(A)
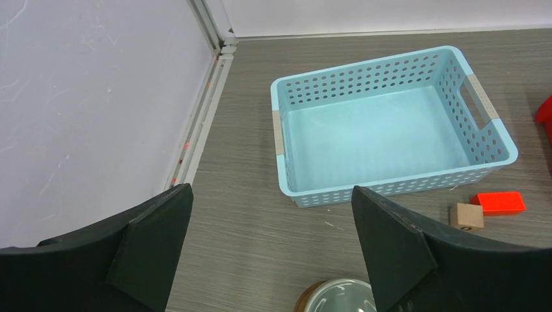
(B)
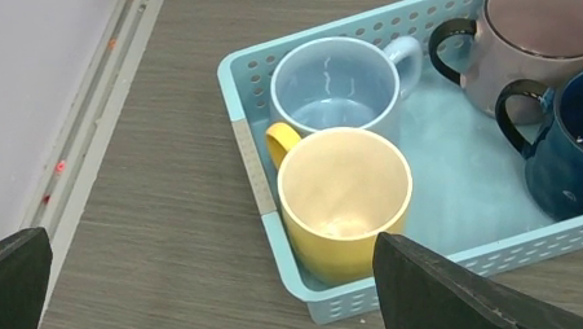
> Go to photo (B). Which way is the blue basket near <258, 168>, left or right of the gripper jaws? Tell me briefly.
Right for the blue basket near <258, 168>.
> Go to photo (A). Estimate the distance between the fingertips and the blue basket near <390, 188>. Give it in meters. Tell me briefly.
The gap is 0.290 metres.
